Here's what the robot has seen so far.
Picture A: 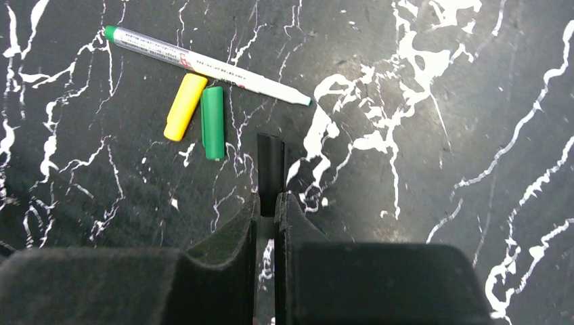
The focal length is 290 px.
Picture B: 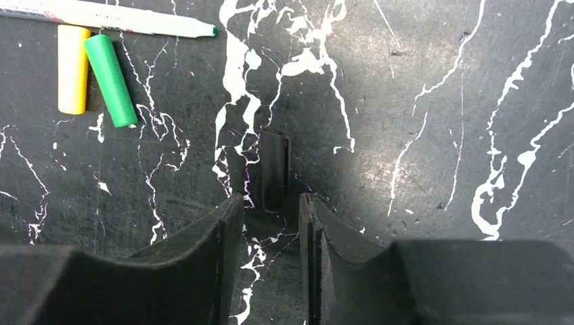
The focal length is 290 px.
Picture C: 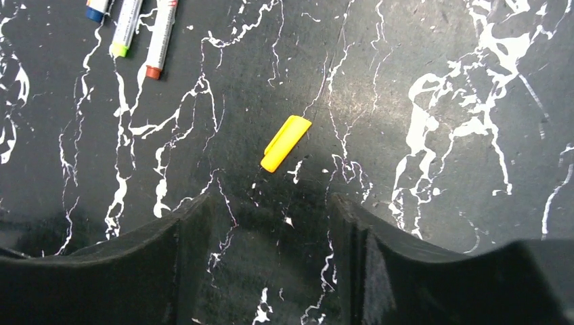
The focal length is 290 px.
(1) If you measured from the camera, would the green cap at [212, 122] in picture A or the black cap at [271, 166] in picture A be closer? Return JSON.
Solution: {"result": "black cap"}
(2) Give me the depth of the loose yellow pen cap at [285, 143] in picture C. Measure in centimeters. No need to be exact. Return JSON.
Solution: {"result_cm": 19}
